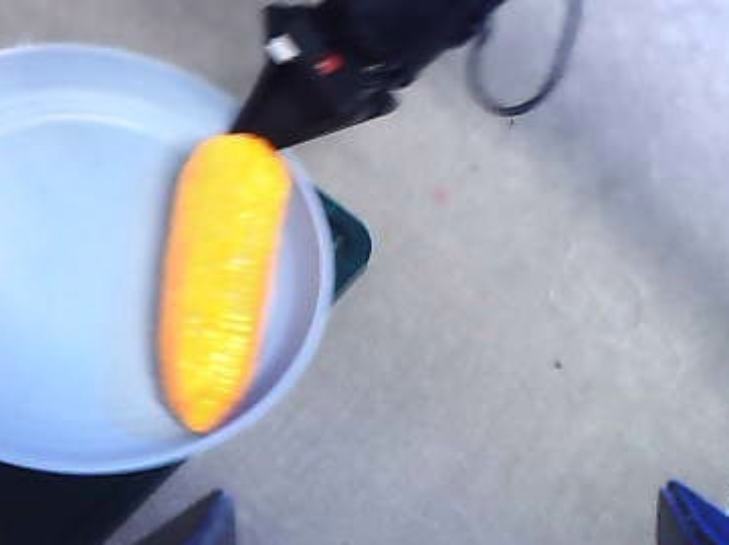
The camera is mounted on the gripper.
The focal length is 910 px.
For the spot at pixel (689, 432) versus the spot at pixel (522, 114), the deeper object is the spot at pixel (522, 114).
The spot at pixel (423, 112) lies at roughly 64 centimetres from the camera.
Measured from the camera, the spot at pixel (711, 437) is 54 centimetres away.
As the crow flies, the spot at pixel (77, 420) to the spot at pixel (402, 493) is 17 centimetres.
In terms of distance to the camera, between the spot at pixel (402, 493) and the spot at pixel (77, 420) the larger belongs to the spot at pixel (402, 493).
